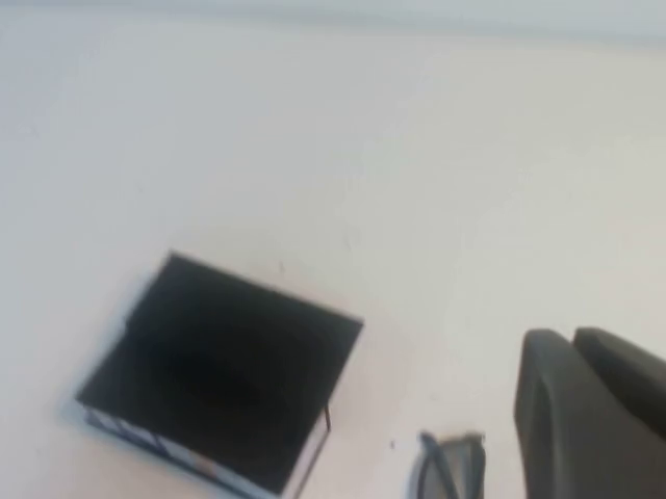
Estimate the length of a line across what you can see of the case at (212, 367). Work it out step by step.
Real span ≈ 16.6 cm
Edge pixels: (125, 327), (329, 422)
Apparent span = √((329 − 125)² + (422 − 327)²) = 225 px
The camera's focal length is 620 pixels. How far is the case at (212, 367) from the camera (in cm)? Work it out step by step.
Depth = focal length × real span ÷ apparent span = 620 × 16.6 ÷ 225 = 45.7 cm
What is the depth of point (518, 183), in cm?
58.2
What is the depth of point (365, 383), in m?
0.469
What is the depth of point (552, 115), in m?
0.633
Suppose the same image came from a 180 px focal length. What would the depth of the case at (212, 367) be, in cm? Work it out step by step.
Depth = focal length × real span ÷ apparent span = 180 × 16.6 ÷ 225 = 13.3 cm
